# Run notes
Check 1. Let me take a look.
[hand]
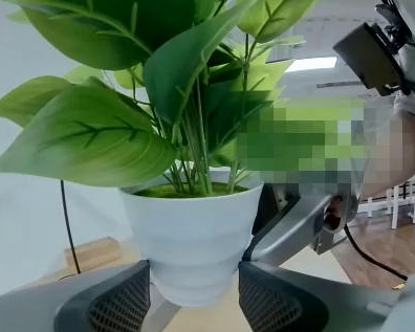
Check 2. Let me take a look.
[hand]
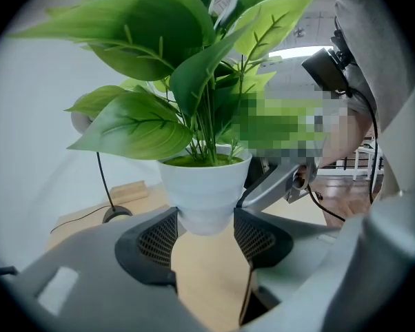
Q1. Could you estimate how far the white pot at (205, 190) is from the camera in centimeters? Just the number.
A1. 7.3

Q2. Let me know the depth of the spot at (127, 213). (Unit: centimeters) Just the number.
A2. 37.2

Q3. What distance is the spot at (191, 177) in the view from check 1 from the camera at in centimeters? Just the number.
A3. 9.5

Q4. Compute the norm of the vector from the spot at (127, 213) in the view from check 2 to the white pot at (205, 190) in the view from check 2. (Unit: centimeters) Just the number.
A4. 50.1

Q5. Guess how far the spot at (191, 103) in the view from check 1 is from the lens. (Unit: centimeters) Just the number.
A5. 7.9

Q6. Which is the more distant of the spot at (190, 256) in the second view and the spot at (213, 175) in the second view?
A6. spot at (190, 256) in the second view

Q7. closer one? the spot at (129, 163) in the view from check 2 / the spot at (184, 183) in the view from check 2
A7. spot at (184, 183) in the view from check 2

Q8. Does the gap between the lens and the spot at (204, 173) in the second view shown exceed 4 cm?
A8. Yes.

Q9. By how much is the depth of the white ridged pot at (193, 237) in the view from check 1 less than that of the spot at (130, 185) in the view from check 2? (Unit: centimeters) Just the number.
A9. 47.4

